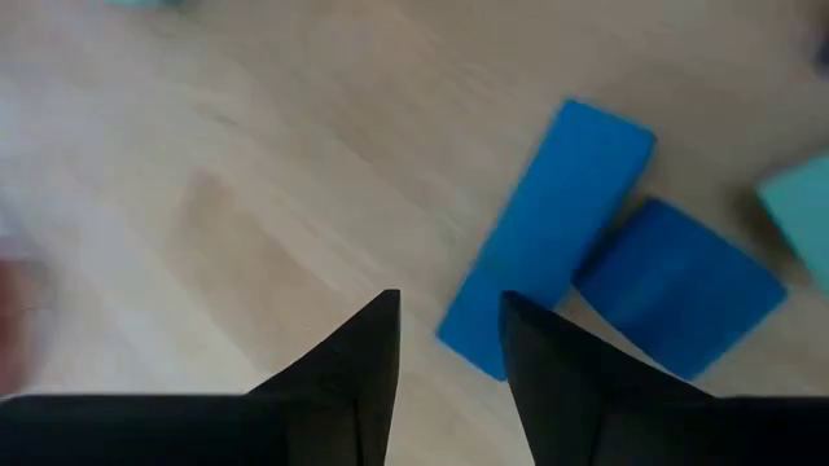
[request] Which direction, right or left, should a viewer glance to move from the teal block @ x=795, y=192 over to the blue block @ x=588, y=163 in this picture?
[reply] left
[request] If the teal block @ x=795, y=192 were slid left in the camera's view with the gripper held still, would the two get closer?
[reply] yes
